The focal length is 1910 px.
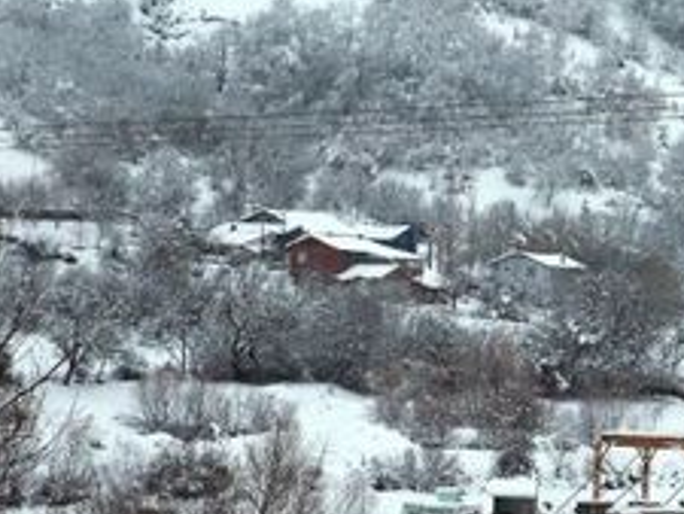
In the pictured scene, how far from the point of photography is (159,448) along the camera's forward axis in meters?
76.1

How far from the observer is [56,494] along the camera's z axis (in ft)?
112

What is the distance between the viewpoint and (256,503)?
142 feet

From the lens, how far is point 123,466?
61.9m

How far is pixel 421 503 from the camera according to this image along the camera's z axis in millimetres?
77722

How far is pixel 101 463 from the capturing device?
63.3 meters
